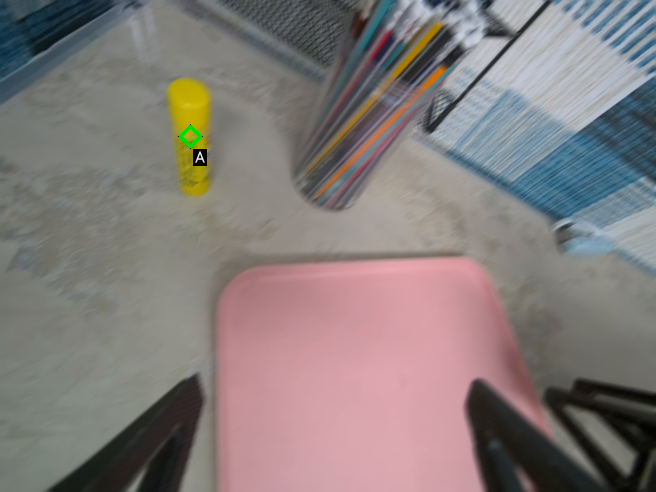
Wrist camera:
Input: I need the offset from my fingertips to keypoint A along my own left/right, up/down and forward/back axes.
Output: 0.101 m to the left / 0.060 m up / 0.140 m forward
